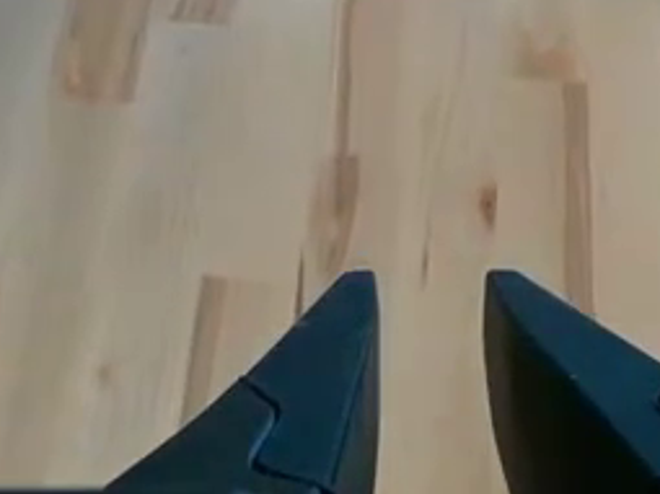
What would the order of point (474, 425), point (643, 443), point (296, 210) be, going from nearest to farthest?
point (643, 443) < point (474, 425) < point (296, 210)

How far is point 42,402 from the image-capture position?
1.199 feet

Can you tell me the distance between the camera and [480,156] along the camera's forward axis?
0.394m

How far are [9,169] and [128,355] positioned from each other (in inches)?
4.17

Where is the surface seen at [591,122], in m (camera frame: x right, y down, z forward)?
(0.126, -0.060, 0.398)

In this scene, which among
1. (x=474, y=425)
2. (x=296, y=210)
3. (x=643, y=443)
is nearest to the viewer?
(x=643, y=443)

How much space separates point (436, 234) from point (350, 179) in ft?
0.154

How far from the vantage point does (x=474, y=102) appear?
15.84 inches

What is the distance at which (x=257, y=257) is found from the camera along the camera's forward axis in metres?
0.382

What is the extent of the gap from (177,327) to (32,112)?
0.127 metres

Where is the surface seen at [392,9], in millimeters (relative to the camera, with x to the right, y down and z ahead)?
(32, -120, 417)

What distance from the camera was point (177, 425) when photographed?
36.2 centimetres

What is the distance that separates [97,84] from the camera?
0.407 metres

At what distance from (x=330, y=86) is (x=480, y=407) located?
16.4 cm

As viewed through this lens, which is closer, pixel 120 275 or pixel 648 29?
pixel 120 275

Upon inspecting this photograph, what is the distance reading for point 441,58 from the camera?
409mm

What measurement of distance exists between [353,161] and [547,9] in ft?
0.426

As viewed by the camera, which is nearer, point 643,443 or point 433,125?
point 643,443

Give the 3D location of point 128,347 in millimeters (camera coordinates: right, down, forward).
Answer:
(-86, 42, 372)

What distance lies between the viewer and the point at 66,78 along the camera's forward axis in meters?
0.408

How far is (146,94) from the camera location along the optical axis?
405 millimetres

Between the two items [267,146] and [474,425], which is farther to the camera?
[267,146]

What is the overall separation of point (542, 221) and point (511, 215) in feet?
0.047
